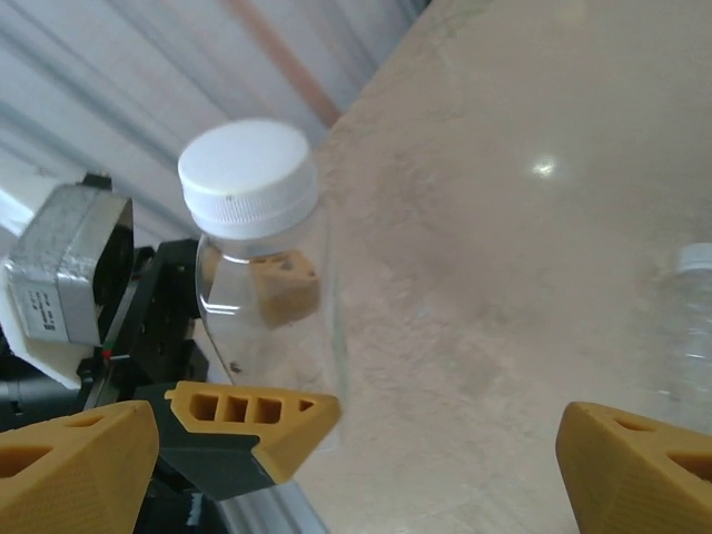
### Find which of the bottle @ (x=267, y=278) and the spot at (x=610, y=39) lies farther from the camera.
[A] the bottle @ (x=267, y=278)
[B] the spot at (x=610, y=39)
[B] the spot at (x=610, y=39)

### Depth reading at the spot at (x=549, y=251)?
[A] 40.4 cm
[B] 10.4 cm
[C] 79.6 cm
[D] 20.5 cm
[A] 40.4 cm

### Depth of the spot at (x=135, y=329) minus depth of the spot at (x=245, y=145)?
[A] 2.3 cm
[B] 20.8 cm
[C] 4.8 cm
[D] 10.0 cm
[C] 4.8 cm

### Straight-line distance, the bottle @ (x=267, y=278) to the spot at (x=610, y=39)?
[A] 51.5 cm
[B] 178.5 cm
[C] 27.7 cm
[D] 95.9 cm
[A] 51.5 cm

### How far off is the spot at (x=293, y=501) from whoever took this picture?
[A] 64.2 cm
[B] 95.4 cm
[C] 43.2 cm
[D] 29.1 cm
[C] 43.2 cm

